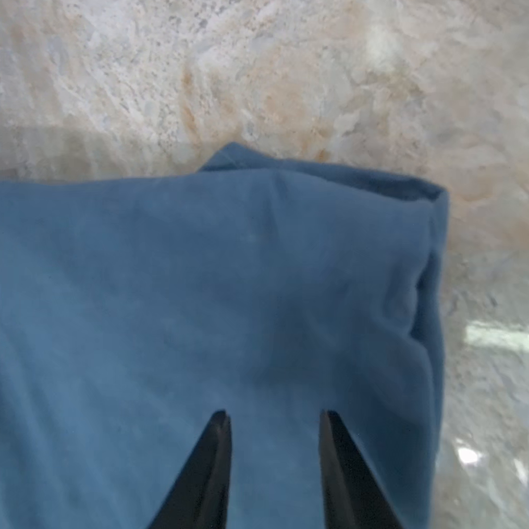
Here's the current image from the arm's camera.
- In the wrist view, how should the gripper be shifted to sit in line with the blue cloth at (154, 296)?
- Left by 5.0 cm, then up by 0.8 cm
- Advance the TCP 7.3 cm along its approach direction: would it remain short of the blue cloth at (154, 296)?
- No
